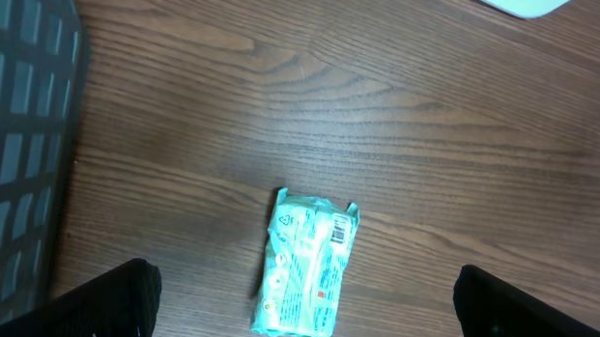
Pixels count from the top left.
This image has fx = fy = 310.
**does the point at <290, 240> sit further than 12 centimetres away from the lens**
Yes

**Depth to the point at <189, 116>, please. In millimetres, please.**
268 millimetres

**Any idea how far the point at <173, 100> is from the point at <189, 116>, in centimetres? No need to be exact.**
2 centimetres

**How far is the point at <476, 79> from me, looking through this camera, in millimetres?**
307 millimetres

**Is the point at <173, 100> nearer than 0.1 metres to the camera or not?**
No

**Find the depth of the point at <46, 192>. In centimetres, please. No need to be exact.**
21 centimetres

